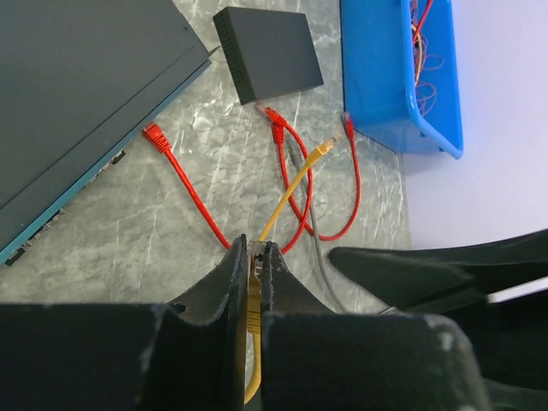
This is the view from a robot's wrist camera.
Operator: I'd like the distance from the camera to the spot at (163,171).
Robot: 30.7 centimeters
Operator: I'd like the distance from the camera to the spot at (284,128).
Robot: 44.6 centimeters
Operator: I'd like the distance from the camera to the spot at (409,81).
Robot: 47.2 centimeters
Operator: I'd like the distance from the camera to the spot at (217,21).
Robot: 36.5 centimeters
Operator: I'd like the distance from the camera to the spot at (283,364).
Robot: 3.0 centimeters
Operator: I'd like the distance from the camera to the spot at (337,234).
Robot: 52.5 centimeters
